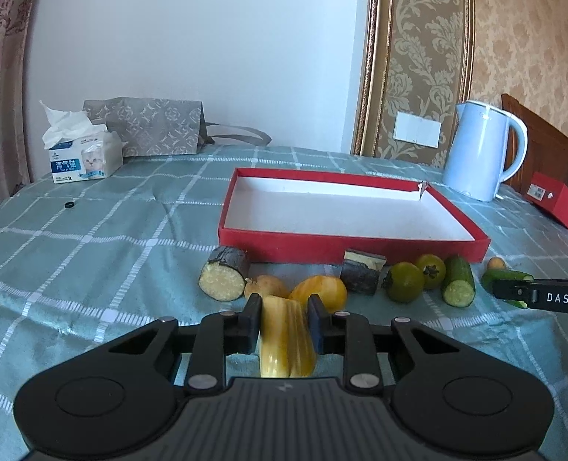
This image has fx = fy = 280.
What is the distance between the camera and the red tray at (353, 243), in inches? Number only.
10
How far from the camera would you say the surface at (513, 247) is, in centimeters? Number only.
34
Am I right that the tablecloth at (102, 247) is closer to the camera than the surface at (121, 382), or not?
no
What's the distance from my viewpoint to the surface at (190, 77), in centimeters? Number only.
73
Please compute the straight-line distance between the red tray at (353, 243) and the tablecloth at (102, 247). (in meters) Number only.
0.26
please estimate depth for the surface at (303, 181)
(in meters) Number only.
0.41
